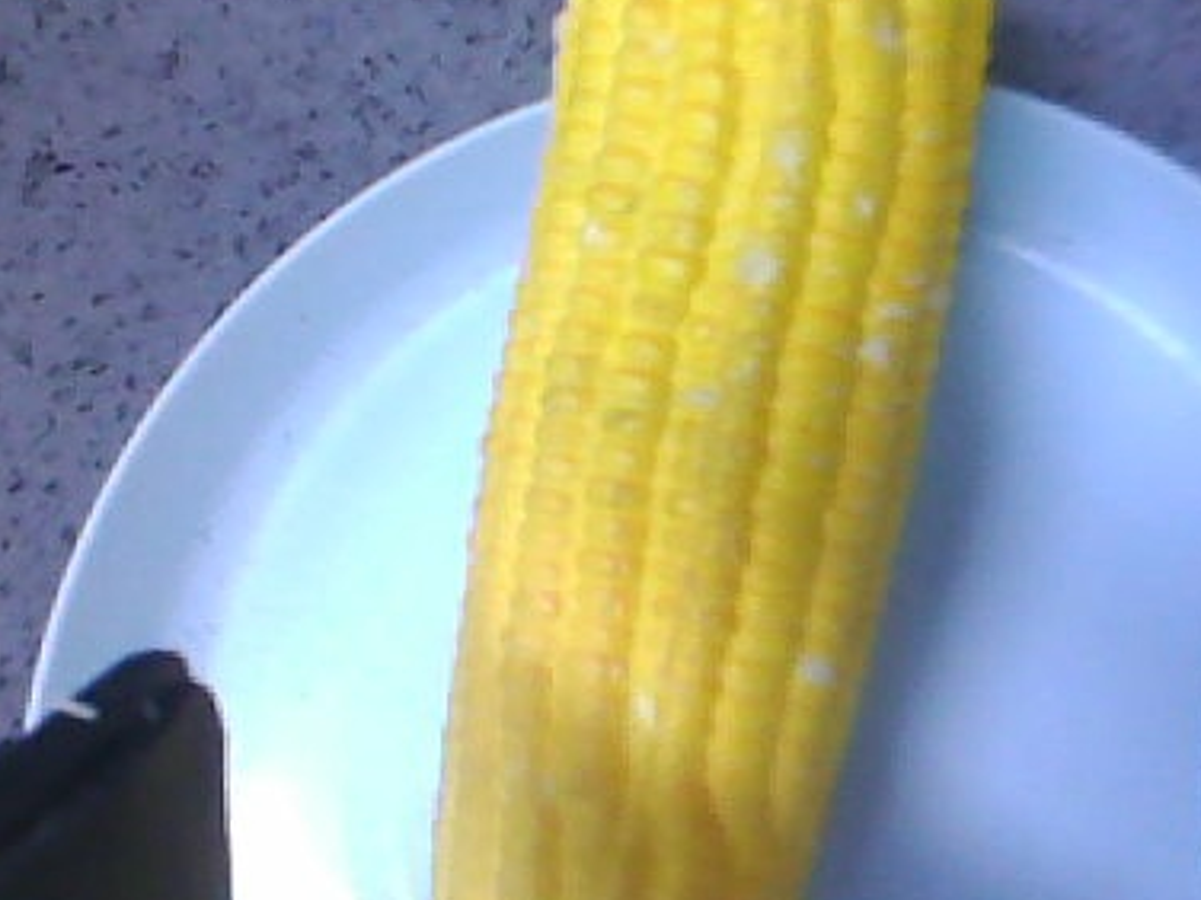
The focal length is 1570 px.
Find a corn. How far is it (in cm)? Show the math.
Position in the image: (768, 71)
Opposite edges: (487, 438), (902, 510)
Apparent span = sqrt((902 - 487)^2 + (510 - 438)^2) = 421 px
True span ≈ 4.8 cm
Depth = focal length * true span / apparent span = 1570 * 4.8 / 421 = 17.9 cm
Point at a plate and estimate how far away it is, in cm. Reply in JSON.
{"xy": [1167, 410], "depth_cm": 20.9}
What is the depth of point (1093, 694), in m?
0.20
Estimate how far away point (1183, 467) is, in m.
0.21
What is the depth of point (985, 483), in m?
0.21
